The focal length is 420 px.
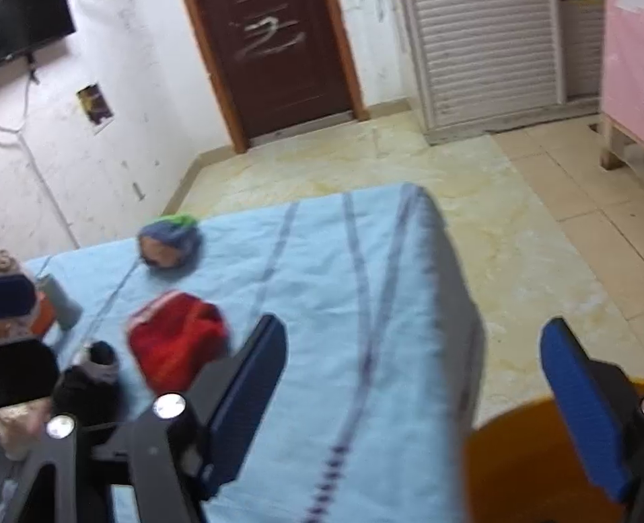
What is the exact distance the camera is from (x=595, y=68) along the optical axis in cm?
165.4

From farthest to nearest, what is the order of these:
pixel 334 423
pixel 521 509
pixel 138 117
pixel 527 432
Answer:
pixel 138 117 → pixel 521 509 → pixel 527 432 → pixel 334 423

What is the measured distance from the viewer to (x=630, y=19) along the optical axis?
3.021 ft

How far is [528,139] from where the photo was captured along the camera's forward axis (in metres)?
1.76

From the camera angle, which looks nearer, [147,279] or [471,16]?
[147,279]

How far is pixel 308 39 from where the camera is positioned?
2.26 metres

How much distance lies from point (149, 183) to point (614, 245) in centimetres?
215.9

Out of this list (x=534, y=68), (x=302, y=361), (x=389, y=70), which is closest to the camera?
(x=302, y=361)

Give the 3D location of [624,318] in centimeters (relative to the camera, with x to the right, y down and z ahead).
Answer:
(81.2, 18.1, 90.7)

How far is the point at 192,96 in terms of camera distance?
96.62 inches

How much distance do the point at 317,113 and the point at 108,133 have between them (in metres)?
1.34

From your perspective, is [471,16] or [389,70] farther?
[389,70]

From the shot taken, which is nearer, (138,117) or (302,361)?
(302,361)

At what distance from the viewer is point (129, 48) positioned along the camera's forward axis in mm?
1962

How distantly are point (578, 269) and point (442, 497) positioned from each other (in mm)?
1201

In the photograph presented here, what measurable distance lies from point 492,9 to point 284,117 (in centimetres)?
147.6

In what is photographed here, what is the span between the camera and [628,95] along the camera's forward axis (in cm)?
106.3

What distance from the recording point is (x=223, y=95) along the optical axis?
2.44 meters

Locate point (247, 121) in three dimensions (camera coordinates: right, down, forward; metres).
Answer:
(-0.513, -0.898, 2.592)

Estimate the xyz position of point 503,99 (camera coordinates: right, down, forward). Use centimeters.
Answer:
(88.1, -80.5, 180.0)

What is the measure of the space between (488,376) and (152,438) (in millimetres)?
1032

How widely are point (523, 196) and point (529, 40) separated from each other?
84.2 centimetres

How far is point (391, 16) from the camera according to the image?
1.95 m
